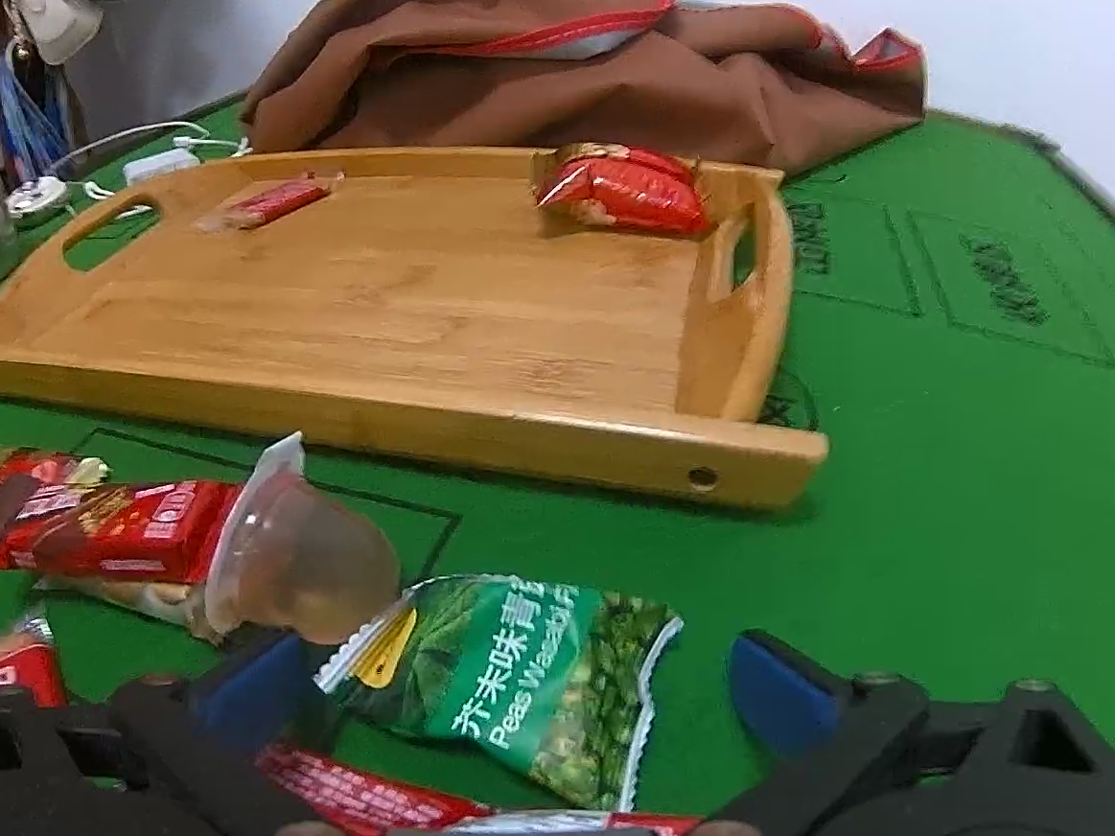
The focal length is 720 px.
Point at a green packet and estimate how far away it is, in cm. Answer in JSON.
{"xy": [531, 672], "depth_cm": 13.9}
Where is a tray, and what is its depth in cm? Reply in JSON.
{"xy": [414, 313], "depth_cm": 27.5}
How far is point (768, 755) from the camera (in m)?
0.14
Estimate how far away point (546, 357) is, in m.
0.25
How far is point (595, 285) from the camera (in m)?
0.29
